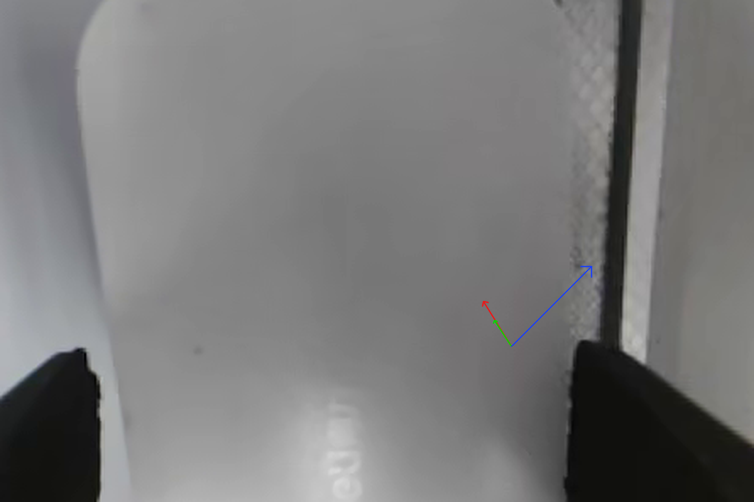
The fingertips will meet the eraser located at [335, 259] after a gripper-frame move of 0.0 in right, 0.9 in up and 0.0 in forward.
